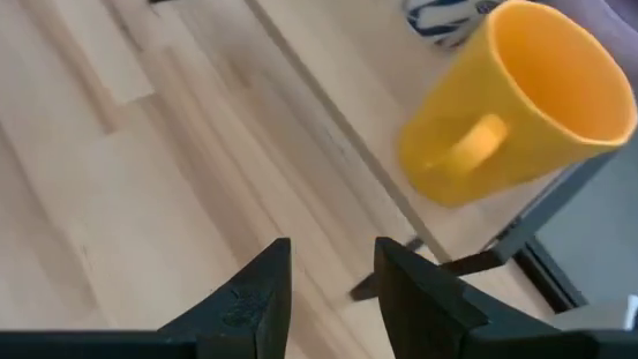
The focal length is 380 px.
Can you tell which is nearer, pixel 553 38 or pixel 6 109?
pixel 553 38

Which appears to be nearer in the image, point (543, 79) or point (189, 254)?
point (543, 79)

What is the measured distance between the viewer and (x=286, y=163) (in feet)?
1.291

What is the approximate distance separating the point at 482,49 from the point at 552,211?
0.392 feet

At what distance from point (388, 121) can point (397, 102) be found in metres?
0.021

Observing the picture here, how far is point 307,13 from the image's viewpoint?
286 mm

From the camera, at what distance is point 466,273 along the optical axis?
9.06 inches

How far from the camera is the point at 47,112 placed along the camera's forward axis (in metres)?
0.331

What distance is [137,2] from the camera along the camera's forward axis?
1.369ft

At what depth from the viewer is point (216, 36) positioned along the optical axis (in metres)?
0.435

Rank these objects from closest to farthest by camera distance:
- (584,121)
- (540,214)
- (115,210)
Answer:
(584,121) < (540,214) < (115,210)

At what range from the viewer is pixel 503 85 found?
173 millimetres

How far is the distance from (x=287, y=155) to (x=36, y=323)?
257mm

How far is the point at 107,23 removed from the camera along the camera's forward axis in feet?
1.286

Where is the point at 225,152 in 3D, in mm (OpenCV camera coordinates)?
(-94, -27, 374)

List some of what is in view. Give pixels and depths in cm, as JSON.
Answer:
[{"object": "orange mug", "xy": [518, 104], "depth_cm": 17.0}]

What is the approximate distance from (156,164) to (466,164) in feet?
0.908

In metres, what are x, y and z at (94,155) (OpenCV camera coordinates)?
(-0.203, -0.022, 0.329)
